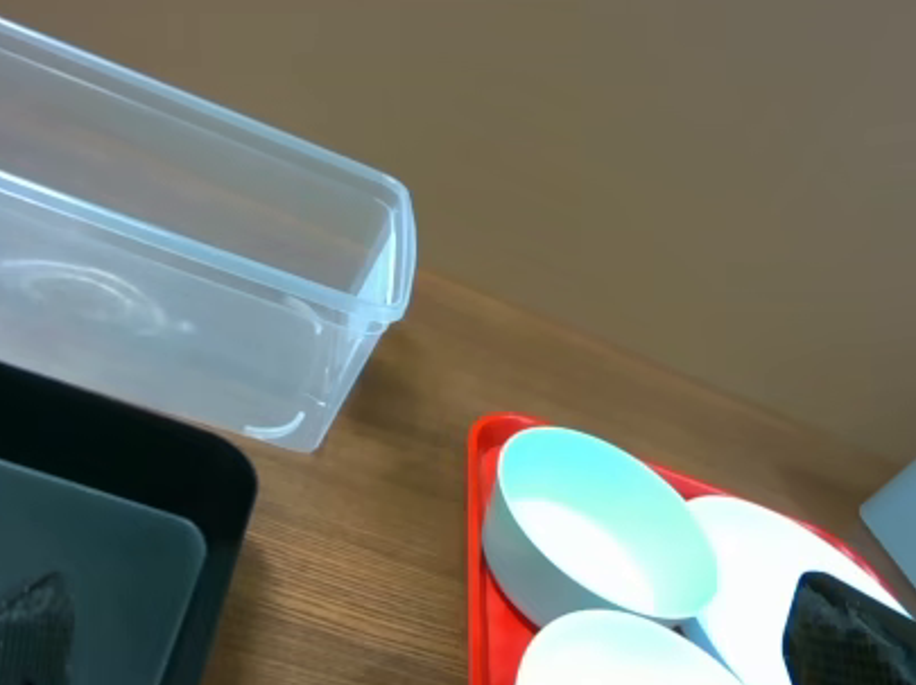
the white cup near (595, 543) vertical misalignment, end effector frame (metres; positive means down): 0.195
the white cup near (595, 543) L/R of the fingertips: right
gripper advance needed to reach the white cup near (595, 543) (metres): 0.238
